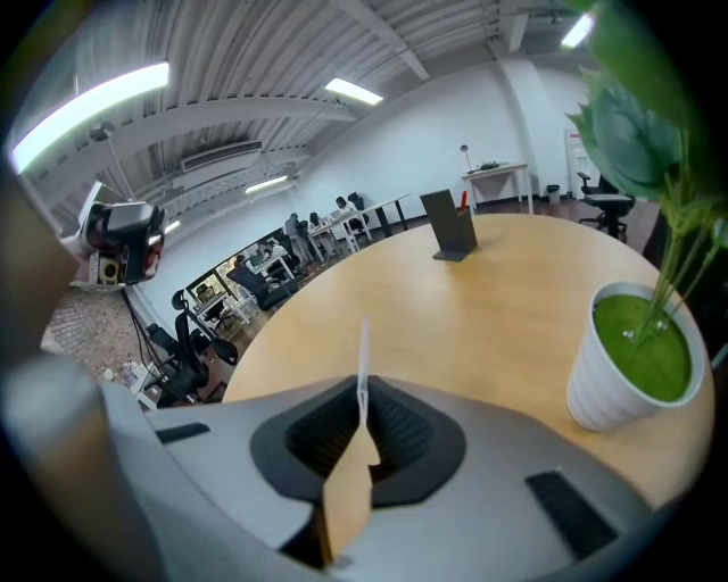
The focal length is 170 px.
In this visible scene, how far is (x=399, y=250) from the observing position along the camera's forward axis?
0.58 m

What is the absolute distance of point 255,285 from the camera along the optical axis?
175.4 cm

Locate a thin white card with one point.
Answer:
[362, 360]

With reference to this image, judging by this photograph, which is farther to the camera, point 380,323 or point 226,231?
point 226,231

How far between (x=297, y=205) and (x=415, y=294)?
6475mm

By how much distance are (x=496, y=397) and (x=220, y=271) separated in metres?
5.92

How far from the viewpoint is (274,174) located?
178.99 inches

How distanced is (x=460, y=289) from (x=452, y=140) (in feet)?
12.32

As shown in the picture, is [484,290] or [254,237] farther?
[254,237]

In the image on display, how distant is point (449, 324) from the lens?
0.24 meters

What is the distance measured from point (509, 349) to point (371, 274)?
39.8 cm

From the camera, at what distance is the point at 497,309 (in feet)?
0.70

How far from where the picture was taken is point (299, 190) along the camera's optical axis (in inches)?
198.01

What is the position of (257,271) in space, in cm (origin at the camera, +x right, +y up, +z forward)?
(-206.1, 36.1, 306.1)

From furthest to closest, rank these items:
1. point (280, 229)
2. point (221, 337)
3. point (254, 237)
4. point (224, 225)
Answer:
point (280, 229) → point (254, 237) → point (224, 225) → point (221, 337)

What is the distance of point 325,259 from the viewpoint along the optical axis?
4458 millimetres

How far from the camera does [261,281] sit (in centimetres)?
187.5

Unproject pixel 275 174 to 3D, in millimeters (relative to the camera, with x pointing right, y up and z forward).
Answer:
(-2793, 3722, 4581)
